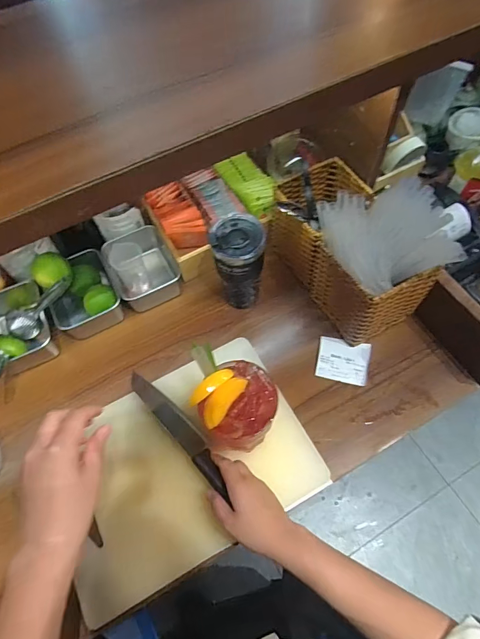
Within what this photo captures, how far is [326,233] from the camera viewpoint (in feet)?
1.676

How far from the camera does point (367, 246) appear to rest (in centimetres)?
47.3

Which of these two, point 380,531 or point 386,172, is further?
point 380,531

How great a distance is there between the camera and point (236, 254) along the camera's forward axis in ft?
1.781

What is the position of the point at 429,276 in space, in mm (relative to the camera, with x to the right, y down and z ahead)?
(256, -58, 523)

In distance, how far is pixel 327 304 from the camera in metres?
0.609

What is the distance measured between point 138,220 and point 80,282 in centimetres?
14.5

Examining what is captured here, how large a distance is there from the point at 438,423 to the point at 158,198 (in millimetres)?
1167

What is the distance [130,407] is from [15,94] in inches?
15.69

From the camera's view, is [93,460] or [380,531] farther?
[380,531]

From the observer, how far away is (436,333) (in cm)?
60.0

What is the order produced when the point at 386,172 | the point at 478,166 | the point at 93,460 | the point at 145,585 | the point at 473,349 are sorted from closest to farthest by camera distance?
the point at 93,460 → the point at 145,585 → the point at 473,349 → the point at 478,166 → the point at 386,172

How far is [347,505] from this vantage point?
1219 mm

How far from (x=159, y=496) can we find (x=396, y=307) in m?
0.426

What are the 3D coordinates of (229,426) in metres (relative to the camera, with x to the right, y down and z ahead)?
(-0.011, 0.111, 0.396)

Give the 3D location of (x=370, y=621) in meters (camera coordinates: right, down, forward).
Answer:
(0.126, 0.292, 0.372)

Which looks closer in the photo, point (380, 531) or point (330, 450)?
point (330, 450)

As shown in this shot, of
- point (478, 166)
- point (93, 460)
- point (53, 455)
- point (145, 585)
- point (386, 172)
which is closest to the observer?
point (53, 455)

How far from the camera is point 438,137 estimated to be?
0.855 m

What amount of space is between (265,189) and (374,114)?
0.213 metres

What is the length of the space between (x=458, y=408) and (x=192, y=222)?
1.141 meters

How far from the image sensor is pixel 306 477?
0.525 meters

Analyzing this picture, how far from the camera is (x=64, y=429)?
12.90 inches
